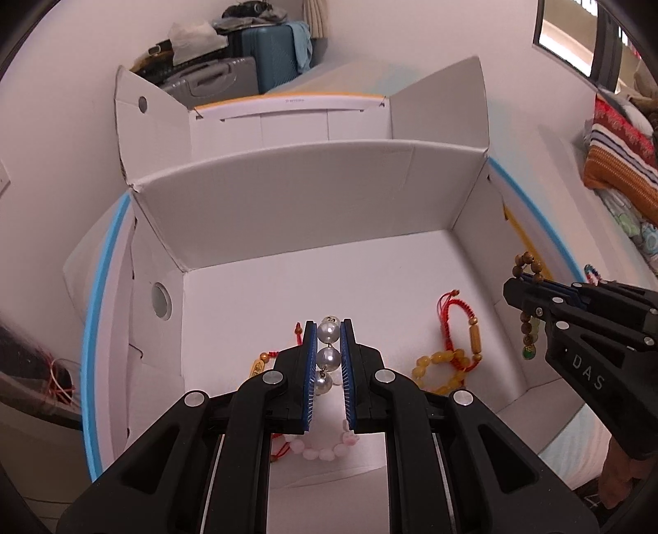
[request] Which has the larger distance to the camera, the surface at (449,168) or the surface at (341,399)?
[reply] the surface at (449,168)
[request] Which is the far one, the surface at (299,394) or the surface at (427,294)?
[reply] the surface at (427,294)
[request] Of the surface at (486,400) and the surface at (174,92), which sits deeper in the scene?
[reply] the surface at (174,92)
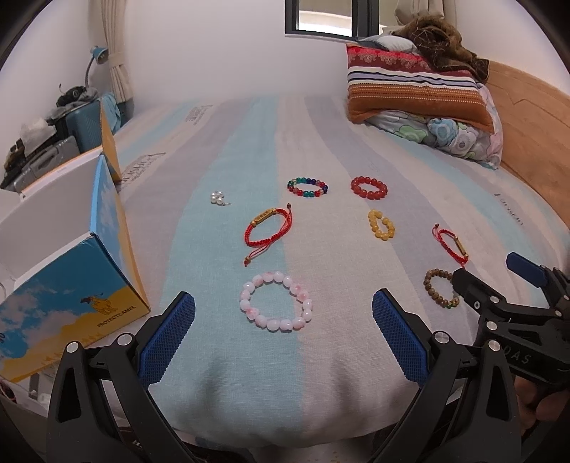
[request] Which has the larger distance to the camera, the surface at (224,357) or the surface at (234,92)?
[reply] the surface at (234,92)
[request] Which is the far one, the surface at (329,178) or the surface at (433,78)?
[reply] the surface at (433,78)
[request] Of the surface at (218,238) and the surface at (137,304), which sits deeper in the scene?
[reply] the surface at (218,238)
